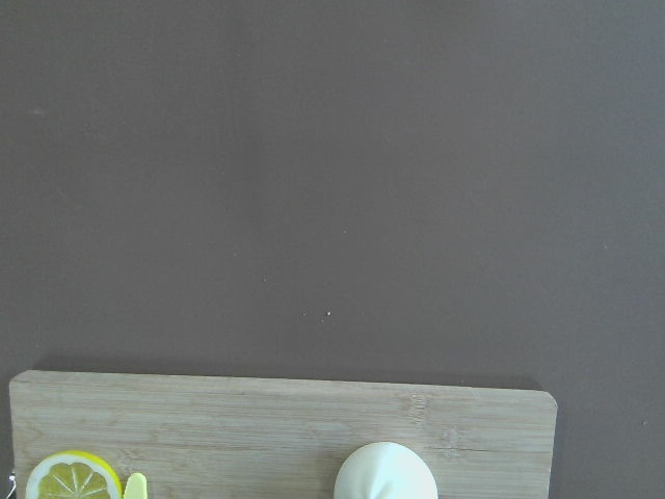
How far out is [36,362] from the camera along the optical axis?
1.014 feet

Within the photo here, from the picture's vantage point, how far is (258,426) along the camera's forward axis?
29.6cm

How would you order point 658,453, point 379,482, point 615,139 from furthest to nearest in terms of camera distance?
point 658,453
point 615,139
point 379,482

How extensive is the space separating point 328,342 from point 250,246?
0.255 ft

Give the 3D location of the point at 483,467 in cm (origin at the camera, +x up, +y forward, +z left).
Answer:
(-13.3, 29.8, -9.3)

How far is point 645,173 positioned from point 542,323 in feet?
0.358

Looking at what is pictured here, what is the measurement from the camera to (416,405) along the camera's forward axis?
0.294 m

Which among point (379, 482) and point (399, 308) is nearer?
point (379, 482)

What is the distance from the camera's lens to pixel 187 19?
282 millimetres

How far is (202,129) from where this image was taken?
290mm

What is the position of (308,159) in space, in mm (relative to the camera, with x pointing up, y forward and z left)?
(56, 292, 15)

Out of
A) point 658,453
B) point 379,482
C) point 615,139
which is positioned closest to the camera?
point 379,482

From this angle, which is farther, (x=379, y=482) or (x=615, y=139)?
(x=615, y=139)

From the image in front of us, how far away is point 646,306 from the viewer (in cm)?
30.1

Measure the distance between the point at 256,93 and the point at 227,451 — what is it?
0.219 m

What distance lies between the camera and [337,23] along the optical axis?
0.924 feet

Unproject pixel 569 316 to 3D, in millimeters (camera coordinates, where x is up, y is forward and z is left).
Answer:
(-40, 302, -148)

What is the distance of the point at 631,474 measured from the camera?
1.030ft

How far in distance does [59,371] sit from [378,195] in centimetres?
22.6

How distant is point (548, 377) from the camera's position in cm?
30.7

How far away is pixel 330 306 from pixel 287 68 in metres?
0.146

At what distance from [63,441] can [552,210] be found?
33.2 cm
